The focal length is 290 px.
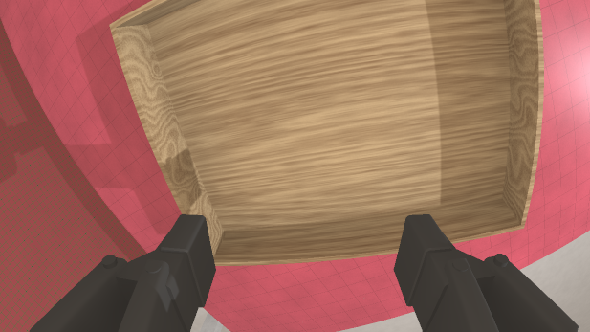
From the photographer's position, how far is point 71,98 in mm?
170

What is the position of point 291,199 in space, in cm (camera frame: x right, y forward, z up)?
(-0.2, 17.7, -2.1)

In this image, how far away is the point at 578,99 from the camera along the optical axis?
118mm

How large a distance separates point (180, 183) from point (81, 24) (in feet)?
0.43

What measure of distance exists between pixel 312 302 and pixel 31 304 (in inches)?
17.17

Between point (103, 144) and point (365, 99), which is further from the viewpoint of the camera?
point (103, 144)

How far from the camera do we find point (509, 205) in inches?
5.70

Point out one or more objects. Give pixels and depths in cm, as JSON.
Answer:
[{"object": "tray", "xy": [338, 117], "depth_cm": 14.9}]

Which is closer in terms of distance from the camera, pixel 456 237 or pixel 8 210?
pixel 456 237

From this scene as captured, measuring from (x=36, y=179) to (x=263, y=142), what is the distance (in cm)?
49.0

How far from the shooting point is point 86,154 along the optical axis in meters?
0.19

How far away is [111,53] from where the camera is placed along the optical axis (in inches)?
5.95

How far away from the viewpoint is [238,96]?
0.15 metres

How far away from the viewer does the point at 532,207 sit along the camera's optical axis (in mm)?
157

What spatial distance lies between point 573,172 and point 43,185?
0.69m

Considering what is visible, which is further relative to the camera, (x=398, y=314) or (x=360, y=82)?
(x=398, y=314)

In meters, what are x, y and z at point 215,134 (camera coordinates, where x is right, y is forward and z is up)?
(-0.046, 0.164, 0.018)

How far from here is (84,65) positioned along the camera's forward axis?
157 mm
